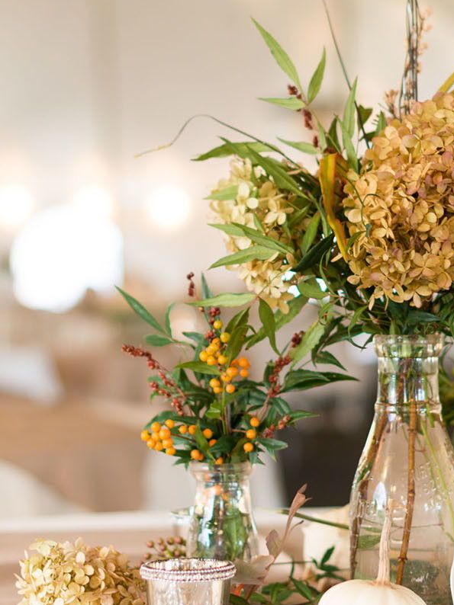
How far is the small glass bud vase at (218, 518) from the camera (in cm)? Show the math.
Edges: (224, 464), (224, 560)
Actual span ≈ 8.2 cm
Span in pixels = 560 − 464 = 96 px
Focal length ≈ 1140 px
Depth = focal length × actual span ÷ span in pixels = 1140 × 8.2 ÷ 96 = 97.4 cm
